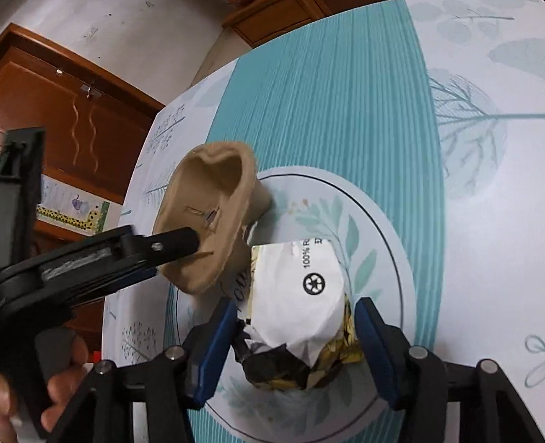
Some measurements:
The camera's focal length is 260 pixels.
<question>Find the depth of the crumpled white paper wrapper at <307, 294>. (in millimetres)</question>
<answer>103</answer>
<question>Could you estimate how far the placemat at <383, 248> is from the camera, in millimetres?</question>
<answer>123</answer>
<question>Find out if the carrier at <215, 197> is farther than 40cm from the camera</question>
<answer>no</answer>
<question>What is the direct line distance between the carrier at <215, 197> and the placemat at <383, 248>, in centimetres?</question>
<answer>13.8</answer>
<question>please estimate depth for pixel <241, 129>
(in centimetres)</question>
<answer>23.4</answer>
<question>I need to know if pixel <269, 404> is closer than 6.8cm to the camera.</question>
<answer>no</answer>
